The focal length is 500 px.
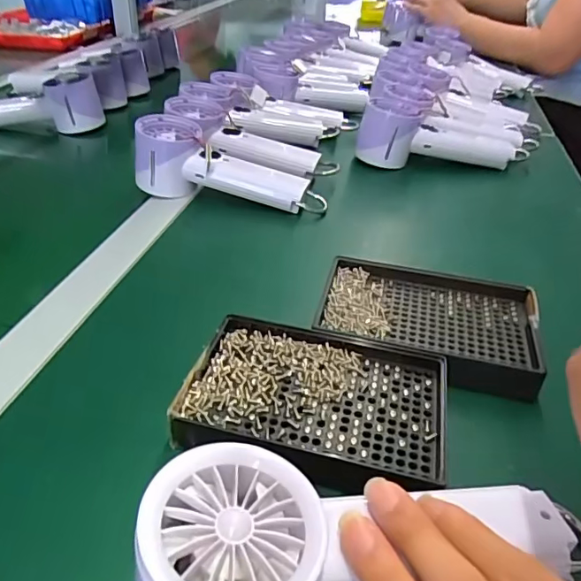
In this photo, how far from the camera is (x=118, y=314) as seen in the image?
35.7cm

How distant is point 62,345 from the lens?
0.320 metres

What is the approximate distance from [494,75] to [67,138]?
671 mm

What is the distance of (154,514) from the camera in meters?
0.167

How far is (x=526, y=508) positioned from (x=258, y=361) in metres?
0.154

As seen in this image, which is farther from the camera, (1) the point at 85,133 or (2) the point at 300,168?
(1) the point at 85,133

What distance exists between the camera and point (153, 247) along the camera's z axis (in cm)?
41.6

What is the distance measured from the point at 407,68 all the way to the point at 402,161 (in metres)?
0.219

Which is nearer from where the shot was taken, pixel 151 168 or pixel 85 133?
pixel 151 168

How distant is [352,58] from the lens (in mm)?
902

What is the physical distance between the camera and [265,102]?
63.3 cm

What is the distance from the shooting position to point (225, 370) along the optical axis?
0.290m

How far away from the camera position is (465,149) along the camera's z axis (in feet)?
1.924

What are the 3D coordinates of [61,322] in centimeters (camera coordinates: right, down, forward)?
(-15.6, 2.2, 33.6)

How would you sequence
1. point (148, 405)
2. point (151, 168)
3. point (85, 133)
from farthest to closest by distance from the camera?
point (85, 133) → point (151, 168) → point (148, 405)

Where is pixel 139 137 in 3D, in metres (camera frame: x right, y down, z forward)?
(-0.142, -0.144, 0.470)

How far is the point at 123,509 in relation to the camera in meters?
0.268

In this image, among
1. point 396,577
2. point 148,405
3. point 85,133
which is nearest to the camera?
point 396,577

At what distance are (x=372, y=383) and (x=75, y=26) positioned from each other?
1082mm

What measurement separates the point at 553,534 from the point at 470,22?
1.066 m

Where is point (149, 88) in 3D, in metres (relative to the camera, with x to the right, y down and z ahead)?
(-0.227, -0.323, 0.803)

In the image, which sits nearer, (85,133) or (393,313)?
(393,313)

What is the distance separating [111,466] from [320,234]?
0.906ft
